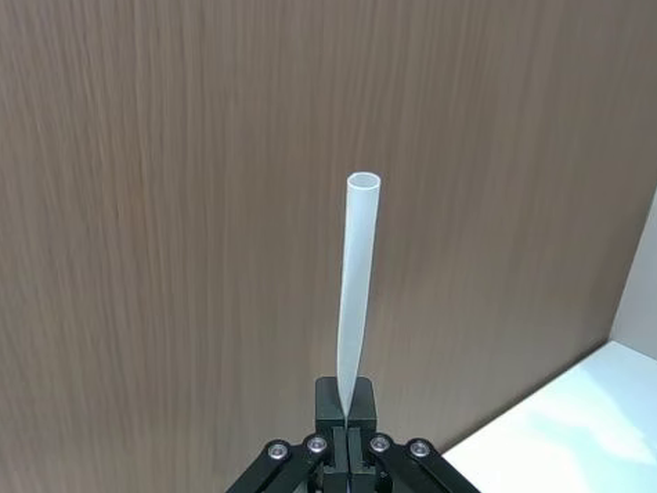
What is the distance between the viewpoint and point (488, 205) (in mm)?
414

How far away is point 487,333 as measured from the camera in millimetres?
491

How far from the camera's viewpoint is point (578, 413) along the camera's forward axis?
588 mm

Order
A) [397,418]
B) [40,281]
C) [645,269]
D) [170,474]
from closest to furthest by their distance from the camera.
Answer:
[40,281] < [170,474] < [397,418] < [645,269]

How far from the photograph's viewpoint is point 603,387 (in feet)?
2.092

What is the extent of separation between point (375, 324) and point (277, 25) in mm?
207

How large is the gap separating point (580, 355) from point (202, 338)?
0.573m

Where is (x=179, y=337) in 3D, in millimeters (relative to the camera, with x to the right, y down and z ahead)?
(-75, 45, 270)

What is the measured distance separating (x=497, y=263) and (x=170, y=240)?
0.975 ft

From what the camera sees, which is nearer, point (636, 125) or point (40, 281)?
point (40, 281)

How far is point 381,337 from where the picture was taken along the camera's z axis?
0.384m

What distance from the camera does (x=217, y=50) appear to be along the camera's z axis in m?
0.230

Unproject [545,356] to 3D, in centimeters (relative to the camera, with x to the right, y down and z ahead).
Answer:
(24.5, 12.4, 61.1)

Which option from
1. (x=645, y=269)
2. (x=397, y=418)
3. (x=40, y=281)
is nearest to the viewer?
(x=40, y=281)

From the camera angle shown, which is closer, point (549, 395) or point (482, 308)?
point (482, 308)

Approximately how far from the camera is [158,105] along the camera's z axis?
0.729ft

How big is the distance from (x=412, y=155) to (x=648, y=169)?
40.1cm

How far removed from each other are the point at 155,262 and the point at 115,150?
2.14 inches

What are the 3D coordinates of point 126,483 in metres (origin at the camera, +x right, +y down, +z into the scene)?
(-0.107, 0.126, 0.281)

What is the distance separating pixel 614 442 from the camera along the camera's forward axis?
548 mm

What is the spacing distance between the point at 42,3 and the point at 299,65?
0.112 m

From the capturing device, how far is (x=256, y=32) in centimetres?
23.9

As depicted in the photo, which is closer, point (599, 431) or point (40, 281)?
point (40, 281)
